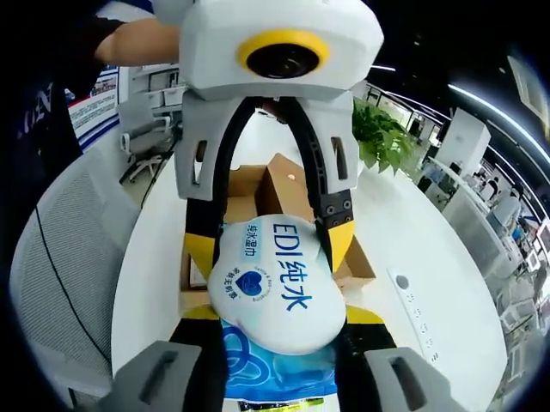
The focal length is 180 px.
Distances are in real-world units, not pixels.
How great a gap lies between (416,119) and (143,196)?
7.187 meters

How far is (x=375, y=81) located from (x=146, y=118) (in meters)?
6.548

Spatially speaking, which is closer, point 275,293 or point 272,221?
point 275,293

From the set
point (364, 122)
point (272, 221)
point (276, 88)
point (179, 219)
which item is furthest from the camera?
point (364, 122)

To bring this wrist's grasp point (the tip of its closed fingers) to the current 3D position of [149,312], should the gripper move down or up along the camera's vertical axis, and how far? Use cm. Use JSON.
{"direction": "down", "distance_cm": 9.3}

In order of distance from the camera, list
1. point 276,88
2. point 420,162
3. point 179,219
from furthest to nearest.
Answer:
point 420,162
point 179,219
point 276,88

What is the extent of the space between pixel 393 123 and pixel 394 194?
0.316 metres

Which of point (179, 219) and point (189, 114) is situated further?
point (179, 219)

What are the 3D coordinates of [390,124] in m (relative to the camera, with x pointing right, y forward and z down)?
(0.343, 0.449, -0.310)

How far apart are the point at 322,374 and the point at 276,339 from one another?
33mm

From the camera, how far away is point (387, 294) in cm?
31.4

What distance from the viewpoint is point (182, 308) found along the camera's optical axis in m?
0.230

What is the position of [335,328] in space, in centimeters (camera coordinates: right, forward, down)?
(2.5, 7.4, 5.2)

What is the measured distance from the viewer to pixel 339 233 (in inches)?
4.55

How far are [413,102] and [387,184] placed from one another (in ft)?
20.357

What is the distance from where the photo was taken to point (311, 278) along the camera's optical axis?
97 millimetres

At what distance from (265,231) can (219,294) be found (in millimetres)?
53

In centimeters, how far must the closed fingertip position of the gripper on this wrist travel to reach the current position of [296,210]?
24.3

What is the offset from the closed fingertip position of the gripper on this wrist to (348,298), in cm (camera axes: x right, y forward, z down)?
(10.9, 17.2, 8.8)

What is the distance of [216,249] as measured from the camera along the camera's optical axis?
11.0 cm

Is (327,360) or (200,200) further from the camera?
(200,200)

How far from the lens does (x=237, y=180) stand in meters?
0.408

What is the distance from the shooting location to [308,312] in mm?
79

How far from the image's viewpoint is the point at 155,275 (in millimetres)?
255

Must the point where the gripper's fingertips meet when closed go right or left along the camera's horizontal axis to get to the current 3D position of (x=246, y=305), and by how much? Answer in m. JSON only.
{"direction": "left", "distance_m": 0.030}

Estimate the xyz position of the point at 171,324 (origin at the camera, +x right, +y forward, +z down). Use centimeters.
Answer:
(-17.2, 20.5, 16.0)

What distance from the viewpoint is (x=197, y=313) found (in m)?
0.079
